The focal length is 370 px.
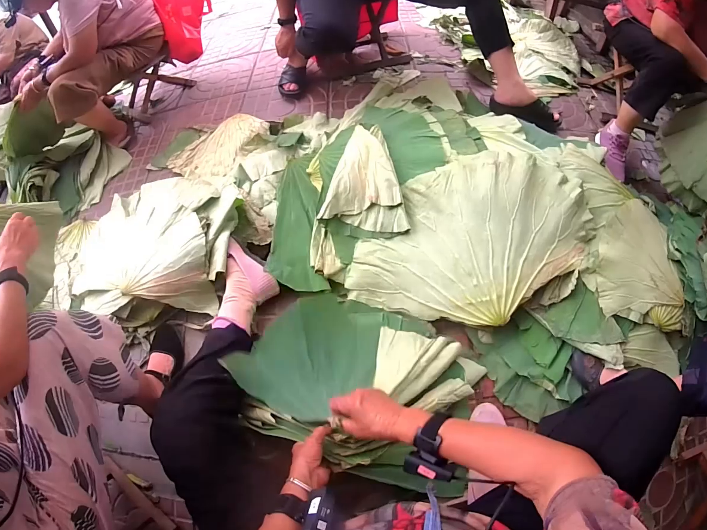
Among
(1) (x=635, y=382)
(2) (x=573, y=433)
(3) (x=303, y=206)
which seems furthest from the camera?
(3) (x=303, y=206)

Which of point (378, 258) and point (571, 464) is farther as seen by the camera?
point (378, 258)

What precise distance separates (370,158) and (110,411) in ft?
2.933

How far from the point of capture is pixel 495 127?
84.6cm

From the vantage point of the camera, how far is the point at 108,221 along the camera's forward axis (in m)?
0.920

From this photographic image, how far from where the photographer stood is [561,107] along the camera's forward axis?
3.368 ft

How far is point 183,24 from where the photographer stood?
1028 mm

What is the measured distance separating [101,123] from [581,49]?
2.092 m

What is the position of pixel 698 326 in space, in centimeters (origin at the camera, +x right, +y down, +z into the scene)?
(83.8, 13.3, 58.0)

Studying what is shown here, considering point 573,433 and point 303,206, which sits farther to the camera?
point 303,206

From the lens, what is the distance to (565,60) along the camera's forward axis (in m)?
1.144

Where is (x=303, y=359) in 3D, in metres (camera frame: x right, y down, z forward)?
(-0.092, 0.172, 0.652)

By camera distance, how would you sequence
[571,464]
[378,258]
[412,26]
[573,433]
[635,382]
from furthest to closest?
[412,26] > [378,258] > [573,433] > [635,382] > [571,464]

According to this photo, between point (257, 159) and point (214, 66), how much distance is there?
74.7 centimetres

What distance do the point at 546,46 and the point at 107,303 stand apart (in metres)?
1.786

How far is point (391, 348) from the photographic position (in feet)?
2.251

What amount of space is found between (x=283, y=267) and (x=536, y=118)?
85.4 centimetres

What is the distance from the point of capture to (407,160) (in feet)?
2.715

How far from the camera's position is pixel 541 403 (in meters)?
0.631

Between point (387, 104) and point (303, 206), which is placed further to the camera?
point (387, 104)

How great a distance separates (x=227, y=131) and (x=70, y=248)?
2.156 ft

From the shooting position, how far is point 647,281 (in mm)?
639

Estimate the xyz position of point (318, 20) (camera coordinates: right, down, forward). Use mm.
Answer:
(-88, -618, 772)
